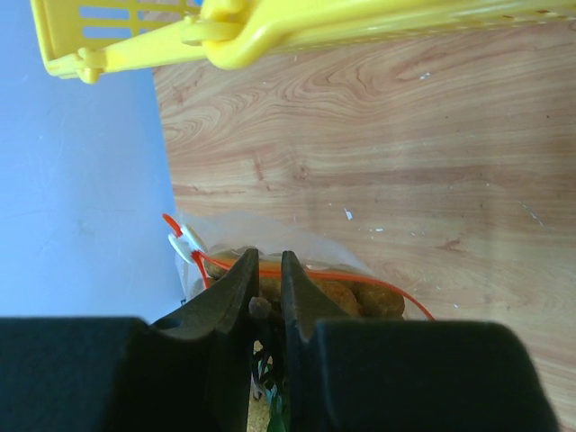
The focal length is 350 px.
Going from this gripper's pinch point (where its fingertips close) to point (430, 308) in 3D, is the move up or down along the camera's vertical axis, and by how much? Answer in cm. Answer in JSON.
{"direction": "down", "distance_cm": 7.2}

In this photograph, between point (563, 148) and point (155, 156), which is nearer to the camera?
point (563, 148)

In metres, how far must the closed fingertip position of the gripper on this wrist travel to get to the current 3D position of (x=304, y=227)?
0.306

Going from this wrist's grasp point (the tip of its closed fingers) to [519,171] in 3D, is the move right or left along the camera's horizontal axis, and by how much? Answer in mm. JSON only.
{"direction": "right", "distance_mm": 181}

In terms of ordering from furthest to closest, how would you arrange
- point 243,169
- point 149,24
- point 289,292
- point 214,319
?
1. point 243,169
2. point 149,24
3. point 289,292
4. point 214,319

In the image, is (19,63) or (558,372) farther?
(19,63)

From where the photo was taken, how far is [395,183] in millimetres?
340

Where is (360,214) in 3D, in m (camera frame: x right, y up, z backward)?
(0.081, -0.001, -0.380)

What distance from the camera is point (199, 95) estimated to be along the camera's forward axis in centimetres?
59.1

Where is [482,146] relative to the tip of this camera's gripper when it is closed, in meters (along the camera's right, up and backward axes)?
(0.162, 0.073, -0.125)

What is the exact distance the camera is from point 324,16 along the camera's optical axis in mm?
75

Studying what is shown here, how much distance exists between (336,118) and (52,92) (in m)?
0.574

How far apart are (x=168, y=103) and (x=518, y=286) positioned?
25.36 inches

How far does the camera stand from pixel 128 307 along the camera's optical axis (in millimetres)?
757

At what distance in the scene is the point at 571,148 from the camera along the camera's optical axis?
0.233 metres

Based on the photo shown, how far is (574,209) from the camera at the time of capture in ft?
0.780

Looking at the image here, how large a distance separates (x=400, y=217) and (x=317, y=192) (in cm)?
11.4

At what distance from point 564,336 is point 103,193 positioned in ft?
2.457

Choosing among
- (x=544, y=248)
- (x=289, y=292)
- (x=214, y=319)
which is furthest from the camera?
(x=544, y=248)

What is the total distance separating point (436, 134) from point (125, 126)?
646 millimetres

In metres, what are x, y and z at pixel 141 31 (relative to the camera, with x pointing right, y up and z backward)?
(-0.138, 0.174, -0.332)

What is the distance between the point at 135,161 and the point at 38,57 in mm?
246

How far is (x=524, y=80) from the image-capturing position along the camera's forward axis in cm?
24.5

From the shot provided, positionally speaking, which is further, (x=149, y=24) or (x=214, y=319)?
(x=149, y=24)

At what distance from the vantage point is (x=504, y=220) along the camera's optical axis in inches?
10.74

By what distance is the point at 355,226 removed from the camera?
1.274 feet

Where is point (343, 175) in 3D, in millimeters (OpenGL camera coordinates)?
(64, 43, -387)
